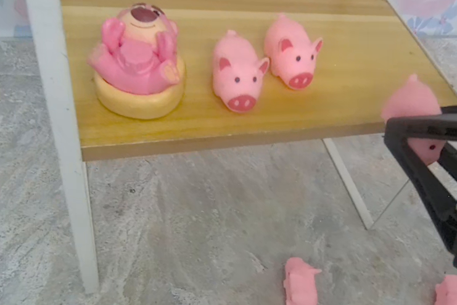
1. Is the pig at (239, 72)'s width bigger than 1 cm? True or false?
True.
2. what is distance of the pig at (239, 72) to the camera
~24.5 cm.
